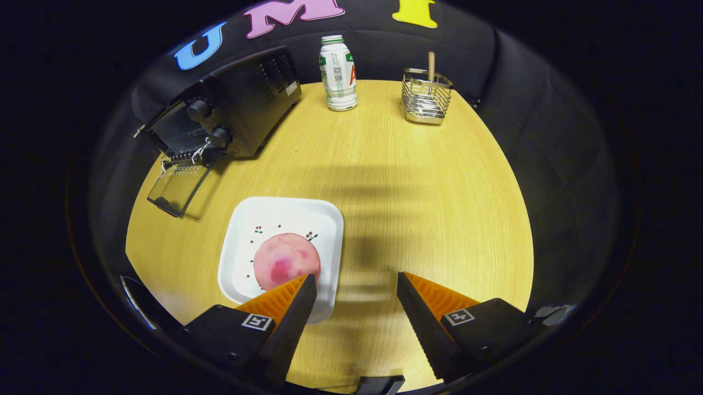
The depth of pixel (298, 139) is 29.2 centimetres.
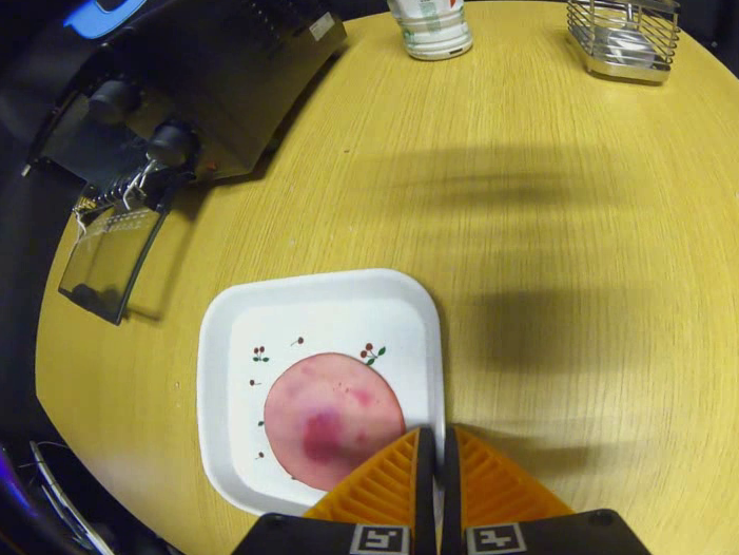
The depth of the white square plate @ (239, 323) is 22.0 centimetres.
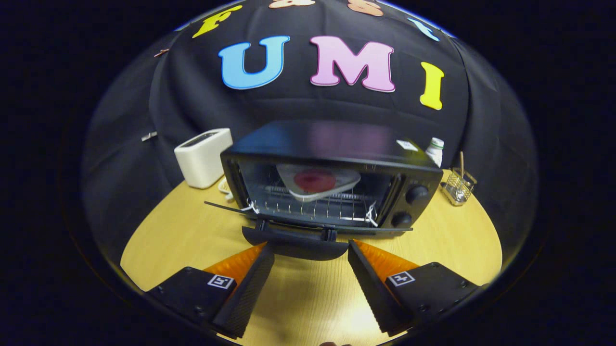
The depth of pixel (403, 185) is 18.9 centimetres.
